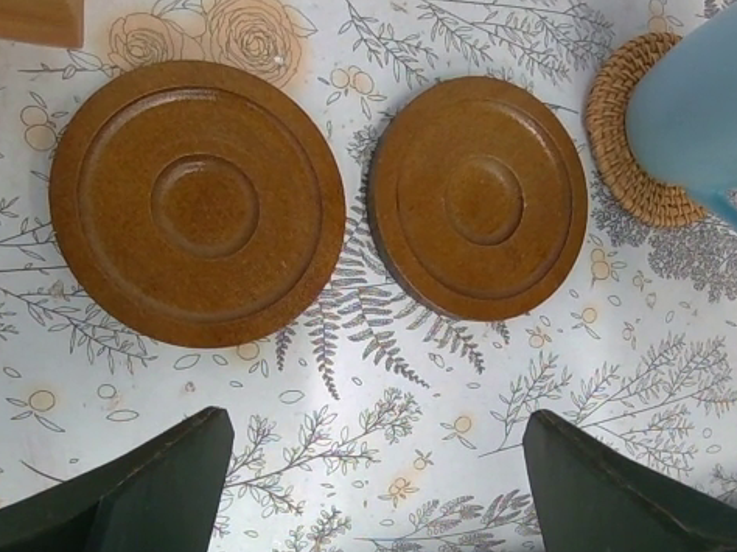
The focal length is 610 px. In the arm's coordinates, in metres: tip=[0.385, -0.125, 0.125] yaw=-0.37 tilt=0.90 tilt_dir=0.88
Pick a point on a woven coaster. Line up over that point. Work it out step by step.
Woven coaster: pixel (661, 204)
Where the gripper would land: (280, 379)
Offset right in the image ≈ 0.195 m
Offset up in the image ≈ 0.085 m
Image right, in the arm's axes = (cos(yaw), sin(yaw)) = (cos(-0.37), sin(-0.37)) = (0.932, -0.362)
Image up, in the arm's axes = (-sin(yaw), cos(yaw)) = (0.362, 0.932)
Move = offset right * image right + offset up * image up = 0.195 * (0.932, -0.362) + 0.085 * (0.362, 0.932) = (0.213, 0.009) m
Goal = tip + move = (0.385, -0.125) + (0.213, 0.009) = (0.598, -0.116) m
Distance to move = sqrt(0.213^2 + 0.009^2) = 0.213 m
Lined up before moving (within 0.02 m)? 0.213 >= 0.02, so no
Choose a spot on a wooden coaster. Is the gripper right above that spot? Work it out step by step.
Wooden coaster: pixel (198, 202)
Where the gripper would land: (280, 379)
Offset right in the image ≈ -0.034 m
Offset up in the image ≈ 0.071 m
Image right, in the arm's axes = (cos(yaw), sin(yaw)) = (cos(-0.37), sin(-0.37)) = (0.932, -0.362)
Image up, in the arm's axes = (-sin(yaw), cos(yaw)) = (0.362, 0.932)
Move = offset right * image right + offset up * image up = -0.034 * (0.932, -0.362) + 0.071 * (0.362, 0.932) = (-0.006, 0.078) m
Goal = tip + move = (0.385, -0.125) + (-0.006, 0.078) = (0.379, -0.047) m
Distance to move = sqrt((-0.006)^2 + 0.078^2) = 0.078 m
Lined up (within 0.02 m)? 0.078 >= 0.02, so no
